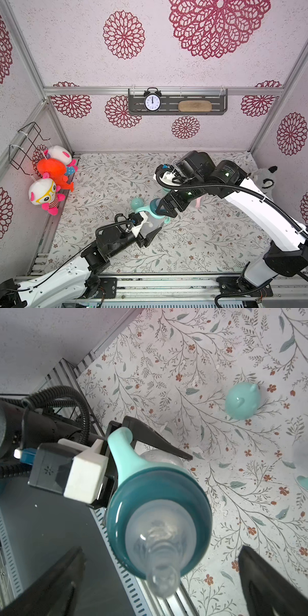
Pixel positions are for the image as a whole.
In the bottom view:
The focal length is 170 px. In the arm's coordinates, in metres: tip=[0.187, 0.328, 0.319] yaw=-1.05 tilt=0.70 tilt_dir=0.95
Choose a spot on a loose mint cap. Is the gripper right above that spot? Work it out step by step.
Loose mint cap: pixel (242, 399)
Where the gripper would land: (162, 557)
Offset right in the image: about 0.077 m
Offset up in the image: about 0.196 m
Image right, in the arm's axes = (cos(yaw), sin(yaw)) = (cos(-1.05), sin(-1.05)) = (0.498, -0.867)
Image up, in the arm's axes = (-sin(yaw), cos(yaw)) = (0.867, 0.498)
Move = offset right * image right + offset up * image up = 0.077 * (0.498, -0.867) + 0.196 * (0.867, 0.498) = (0.208, 0.031) m
Target = tip + move = (0.187, 0.328) + (0.208, 0.031) = (0.395, 0.359) m
Length of the move = sqrt(0.208^2 + 0.031^2) = 0.210 m
Lined up (within 0.02 m)? 0.210 >= 0.02, so no
